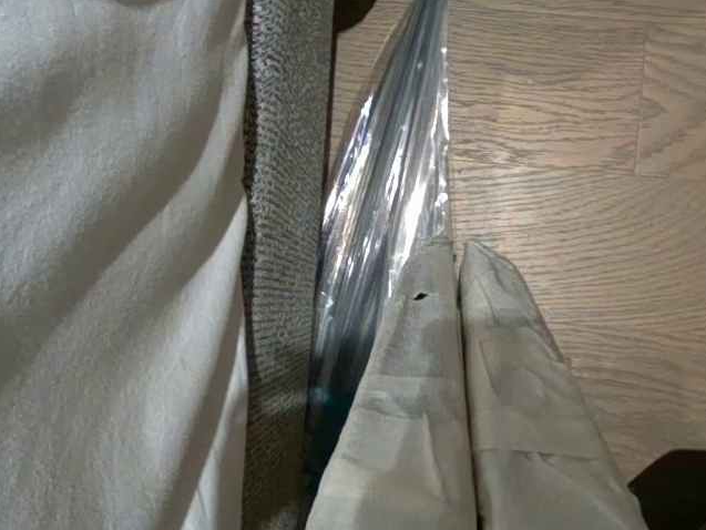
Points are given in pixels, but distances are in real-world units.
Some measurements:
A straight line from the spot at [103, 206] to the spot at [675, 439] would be 56.9 centimeters long.
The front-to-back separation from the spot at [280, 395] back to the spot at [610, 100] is 21.9 centimeters.
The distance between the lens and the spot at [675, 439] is 59.7 centimeters.
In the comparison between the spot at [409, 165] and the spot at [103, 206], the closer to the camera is the spot at [103, 206].
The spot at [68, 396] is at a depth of 16.0 centimeters.
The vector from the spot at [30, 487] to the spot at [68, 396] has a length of 2.1 centimeters.
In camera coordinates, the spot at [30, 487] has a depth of 14.6 centimeters.
